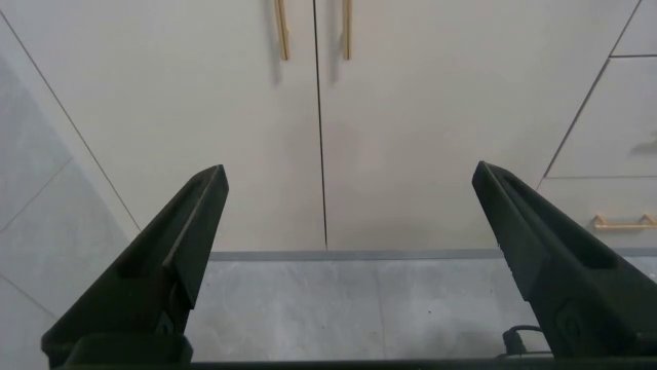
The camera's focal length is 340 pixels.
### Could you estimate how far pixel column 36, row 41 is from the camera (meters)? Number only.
0.434

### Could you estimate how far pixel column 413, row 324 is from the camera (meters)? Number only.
0.715

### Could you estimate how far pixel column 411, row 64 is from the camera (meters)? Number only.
0.462

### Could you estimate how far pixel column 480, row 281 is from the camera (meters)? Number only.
0.788

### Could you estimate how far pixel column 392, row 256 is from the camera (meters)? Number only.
0.835

